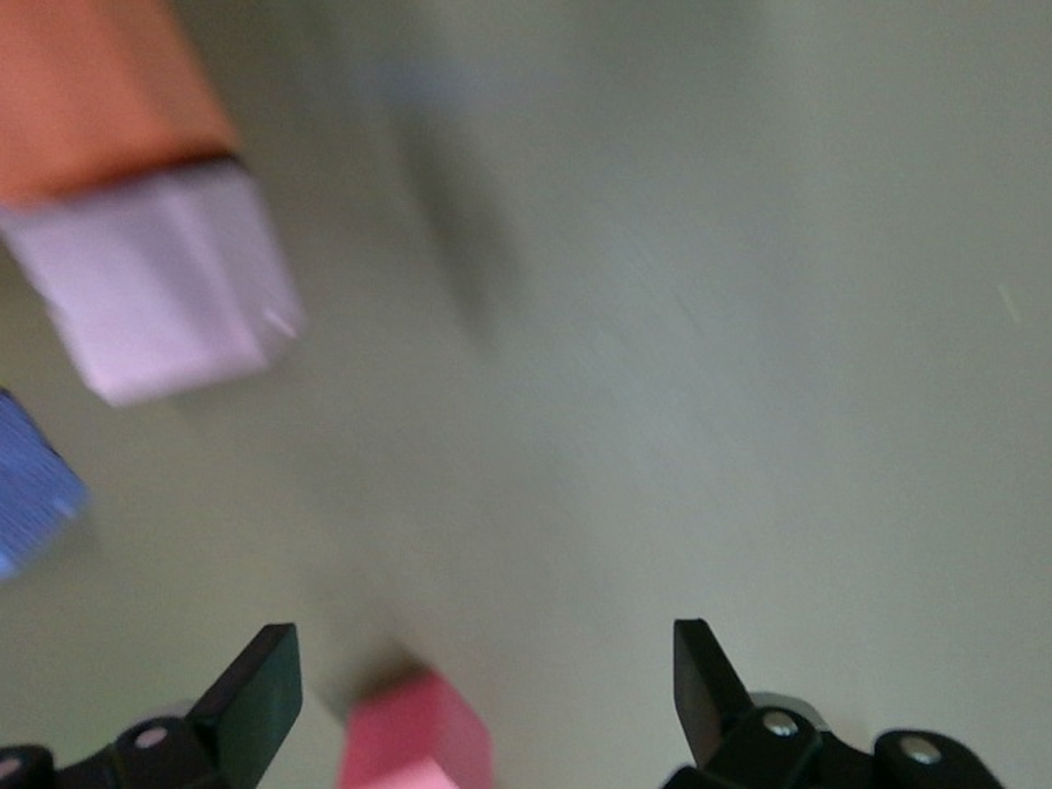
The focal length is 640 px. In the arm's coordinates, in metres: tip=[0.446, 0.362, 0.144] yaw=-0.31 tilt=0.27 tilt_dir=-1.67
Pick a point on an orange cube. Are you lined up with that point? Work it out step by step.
Orange cube: at (107, 99)
Going straight down, the gripper lands at: (485, 407)
Offset right in the picture ~ -0.109 m
Offset up in the picture ~ 0.129 m
Picture right, in the arm's axes = (cos(yaw), sin(yaw)) = (cos(-0.31), sin(-0.31)) = (0.952, -0.305)
Picture up, in the arm's axes = (-sin(yaw), cos(yaw)) = (0.305, 0.952)
Move = offset right * picture right + offset up * picture up = -0.109 * (0.952, -0.305) + 0.129 * (0.305, 0.952) = (-0.064, 0.156) m
Goal = tip + move = (0.446, 0.362) + (-0.064, 0.156) = (0.382, 0.518) m
Distance to move = sqrt((-0.064)**2 + 0.156**2) = 0.169 m
Lined up (within 0.02 m)? 0.169 >= 0.02, so no
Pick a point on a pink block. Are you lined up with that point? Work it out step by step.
Pink block: at (415, 738)
Going straight down, the gripper lands at: (485, 407)
Offset right in the picture ~ -0.041 m
Offset up in the picture ~ -0.161 m
Picture right, in the arm's axes = (cos(yaw), sin(yaw)) = (cos(-0.31), sin(-0.31)) = (0.952, -0.305)
Picture up, in the arm's axes = (-sin(yaw), cos(yaw)) = (0.305, 0.952)
Move = offset right * picture right + offset up * picture up = -0.041 * (0.952, -0.305) + (-0.161) * (0.305, 0.952) = (-0.088, -0.141) m
Goal = tip + move = (0.446, 0.362) + (-0.088, -0.141) = (0.358, 0.221) m
Distance to move = sqrt((-0.088)**2 + (-0.141)**2) = 0.166 m
Lined up (within 0.02 m)? 0.166 >= 0.02, so no
